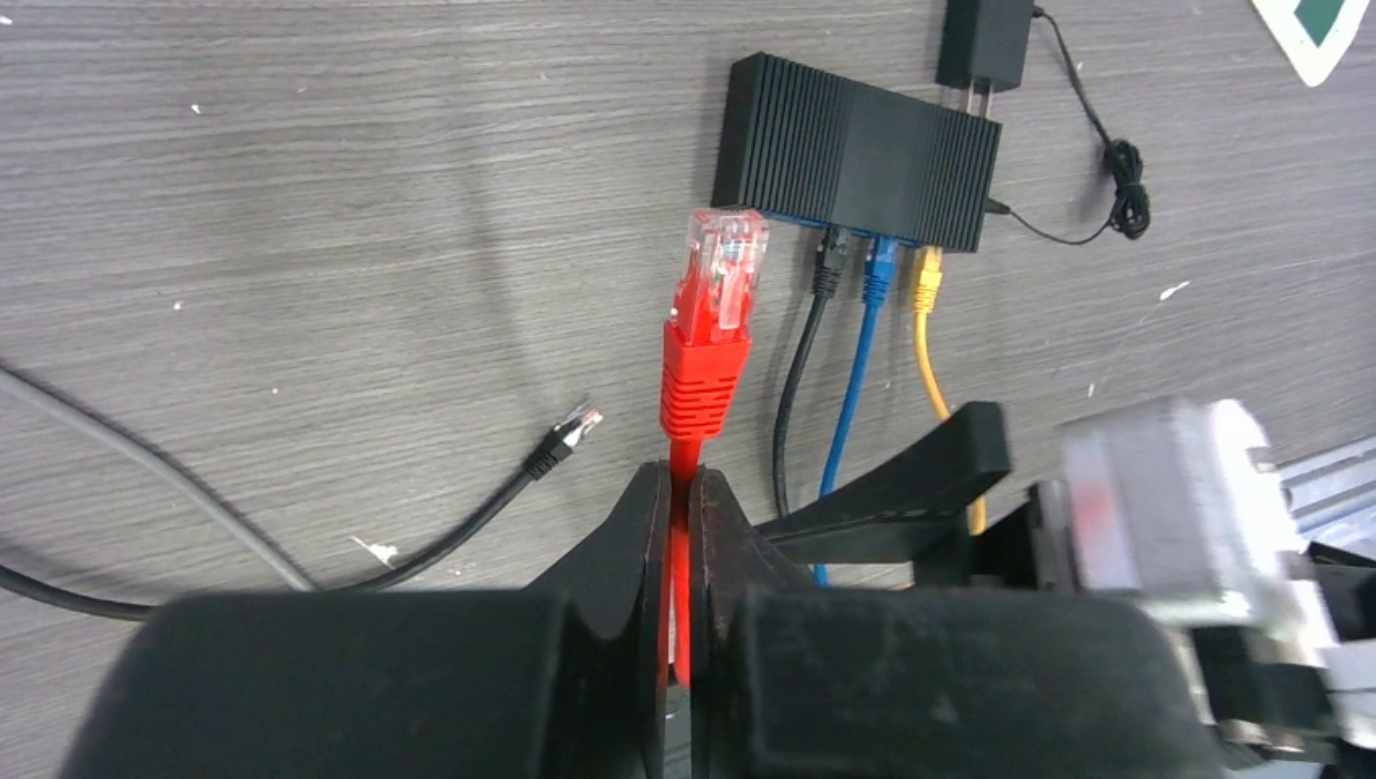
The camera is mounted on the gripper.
Teleop here, how wide is the switch so I can set the jaws?
A: 27.4 centimetres
B: 6.6 centimetres
C: 10.6 centimetres
D: 17.0 centimetres
Answer: B
